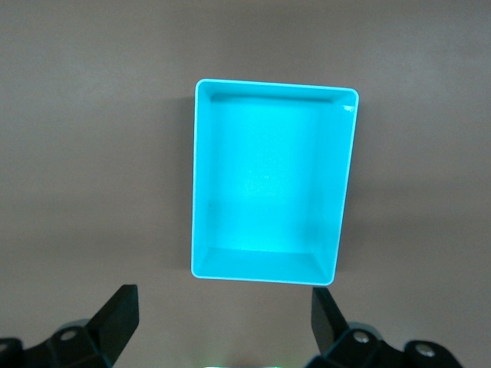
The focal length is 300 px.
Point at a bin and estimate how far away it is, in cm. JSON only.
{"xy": [196, 184], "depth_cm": 46.5}
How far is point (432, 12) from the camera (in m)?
0.492
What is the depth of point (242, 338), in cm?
62.4
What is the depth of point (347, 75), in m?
0.513
